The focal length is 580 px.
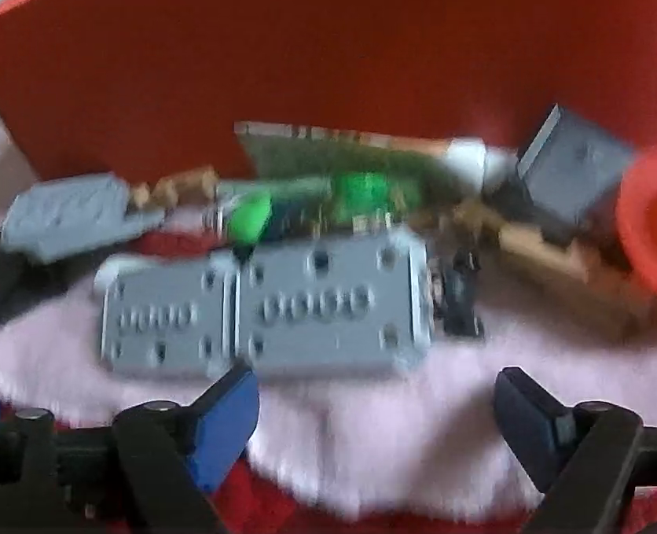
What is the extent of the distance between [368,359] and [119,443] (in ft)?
0.323

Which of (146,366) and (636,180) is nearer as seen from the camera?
(636,180)

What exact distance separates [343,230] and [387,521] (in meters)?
0.095

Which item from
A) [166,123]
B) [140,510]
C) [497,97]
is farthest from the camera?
[166,123]

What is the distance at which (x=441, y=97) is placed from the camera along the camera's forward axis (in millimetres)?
208

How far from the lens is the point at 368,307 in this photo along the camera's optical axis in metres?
0.175

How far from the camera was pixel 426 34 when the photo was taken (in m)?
0.191

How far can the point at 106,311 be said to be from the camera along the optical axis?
22.7 centimetres

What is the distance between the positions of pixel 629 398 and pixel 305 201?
0.465ft

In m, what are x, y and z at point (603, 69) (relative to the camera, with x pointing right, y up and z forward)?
(0.095, 0.068, 0.180)

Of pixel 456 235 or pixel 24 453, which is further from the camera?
pixel 456 235

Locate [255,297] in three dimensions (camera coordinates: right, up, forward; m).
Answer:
(-0.024, -0.010, 0.195)

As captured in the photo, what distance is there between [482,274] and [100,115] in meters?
0.191

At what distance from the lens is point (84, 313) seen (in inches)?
10.19

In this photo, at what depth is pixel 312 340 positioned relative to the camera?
0.594 feet

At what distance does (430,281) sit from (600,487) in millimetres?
120

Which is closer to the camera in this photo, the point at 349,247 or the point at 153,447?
the point at 153,447

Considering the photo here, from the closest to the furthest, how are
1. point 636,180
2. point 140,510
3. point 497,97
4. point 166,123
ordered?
point 140,510
point 636,180
point 497,97
point 166,123

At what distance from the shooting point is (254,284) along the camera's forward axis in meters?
0.196

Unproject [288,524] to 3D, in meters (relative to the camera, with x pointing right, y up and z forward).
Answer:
(-0.013, -0.076, 0.163)

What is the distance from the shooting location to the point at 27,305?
27.5cm

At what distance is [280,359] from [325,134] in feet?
0.296

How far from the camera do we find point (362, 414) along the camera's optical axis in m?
0.174
